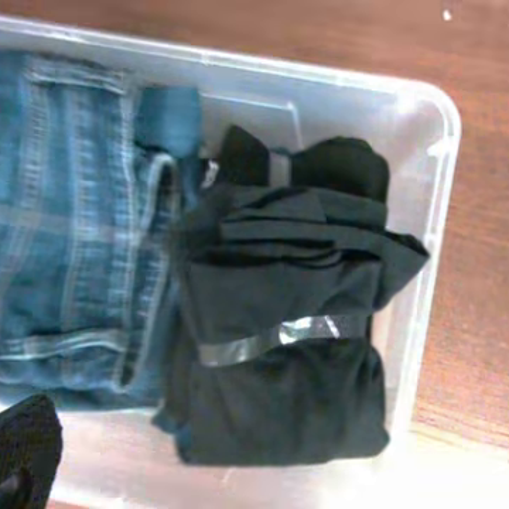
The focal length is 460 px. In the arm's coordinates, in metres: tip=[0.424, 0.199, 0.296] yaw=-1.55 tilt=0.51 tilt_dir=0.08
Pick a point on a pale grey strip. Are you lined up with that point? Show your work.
Pale grey strip: at (289, 332)
Where the gripper would land: (289, 340)
Offset right in the picture ≈ 0.000 m
Offset up in the picture ≈ 0.004 m
Picture right, in the arm's axes = (cos(yaw), sin(yaw)) = (cos(-1.55), sin(-1.55)) = (0.021, -1.000)
Picture up, in the arm's axes = (-sin(yaw), cos(yaw)) = (1.000, 0.021)
Move = offset right * picture right + offset up * picture up = 0.000 * (0.021, -1.000) + 0.004 * (1.000, 0.021) = (0.004, 0.000) m
Target = tip + move = (0.424, 0.199) + (0.004, 0.000) = (0.428, 0.199) m
Distance to move = sqrt(0.004^2 + 0.000^2) = 0.004 m
Lined up (within 0.02 m)? 0.004 < 0.02, so yes
